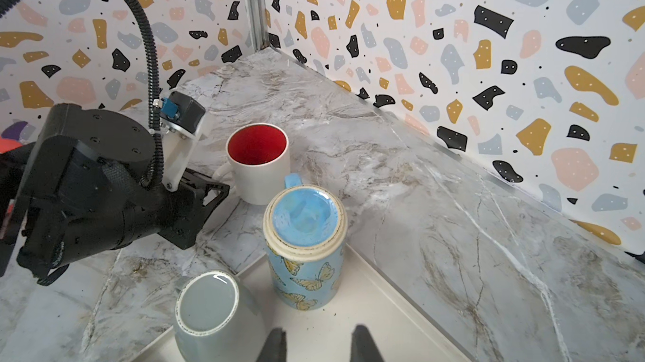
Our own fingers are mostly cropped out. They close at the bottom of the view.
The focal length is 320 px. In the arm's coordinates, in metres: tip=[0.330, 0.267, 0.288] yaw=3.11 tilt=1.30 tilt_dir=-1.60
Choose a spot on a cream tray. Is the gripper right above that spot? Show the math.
Cream tray: at (412, 348)
Going straight down, the gripper lands: below the image
Gap right in the image ≈ 0.102 m
Gap up in the image ≈ 0.094 m
Image right, in the arm's axes = (cos(yaw), sin(yaw)) = (cos(3.11), sin(3.11)) = (-1.000, 0.032)
Image up, in the arm's axes = (-sin(yaw), cos(yaw)) = (-0.032, -1.000)
Move = gap right * image right + gap up * image up = 0.102 * (-1.000, 0.032) + 0.094 * (-0.032, -1.000) = (-0.105, -0.091) m
New position = tip + move = (0.330, 0.267) + (-0.105, -0.091) = (0.225, 0.176) m
Length of the move = sqrt((-0.105)^2 + (-0.091)^2) = 0.139 m
Lined up (within 0.02 m)? 0.139 >= 0.02, so no
